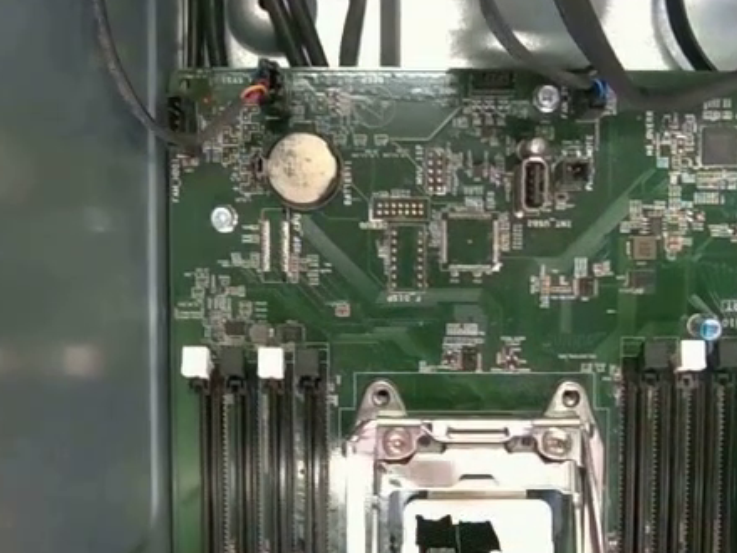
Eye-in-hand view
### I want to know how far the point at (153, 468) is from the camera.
19.6 cm

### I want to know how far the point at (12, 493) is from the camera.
13.0 cm

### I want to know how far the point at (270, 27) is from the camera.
21.4 cm

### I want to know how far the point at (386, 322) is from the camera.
19.8 cm

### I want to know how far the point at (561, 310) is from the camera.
19.4 cm

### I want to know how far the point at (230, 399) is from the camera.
19.7 cm

